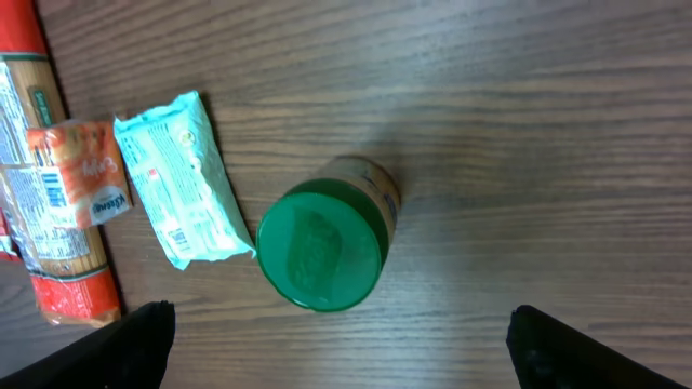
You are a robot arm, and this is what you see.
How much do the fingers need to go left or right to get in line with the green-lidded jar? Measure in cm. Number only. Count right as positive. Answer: -0.8
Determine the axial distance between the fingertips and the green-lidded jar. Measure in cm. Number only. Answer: 7.4
